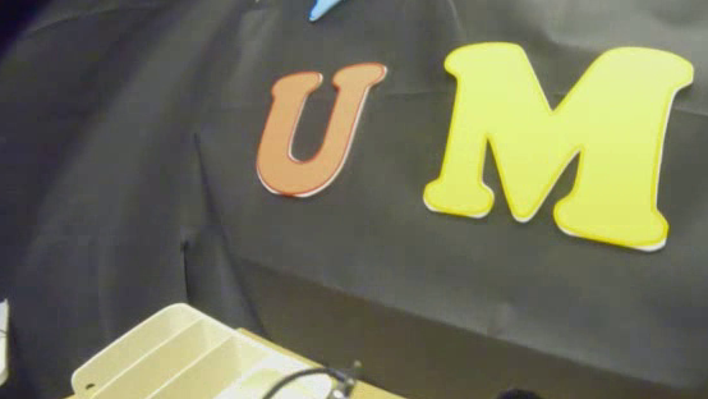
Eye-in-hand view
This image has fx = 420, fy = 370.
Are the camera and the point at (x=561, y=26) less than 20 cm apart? no
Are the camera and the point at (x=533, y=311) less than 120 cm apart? yes
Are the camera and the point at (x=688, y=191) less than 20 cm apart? no
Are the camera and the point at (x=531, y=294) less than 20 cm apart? no
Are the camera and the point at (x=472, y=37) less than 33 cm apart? no
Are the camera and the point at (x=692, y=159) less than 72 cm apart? yes
